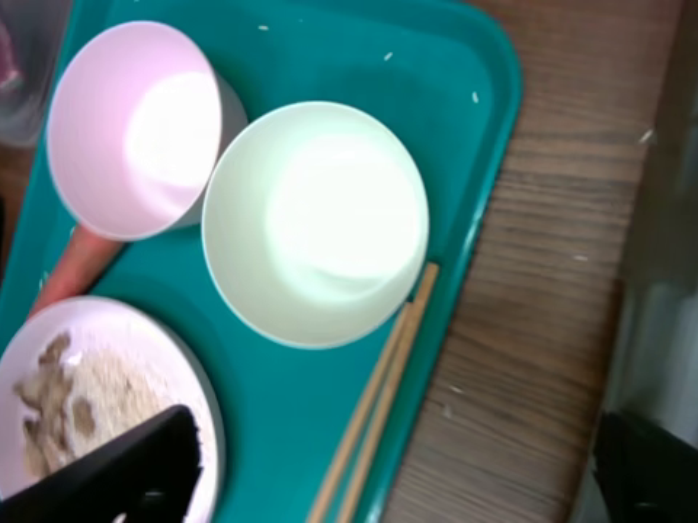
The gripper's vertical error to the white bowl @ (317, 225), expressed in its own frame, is 26 mm down.
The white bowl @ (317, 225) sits 194 mm from the gripper's fingertips.
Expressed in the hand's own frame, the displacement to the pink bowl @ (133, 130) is 172 mm to the left, 21 mm up and 237 mm forward.
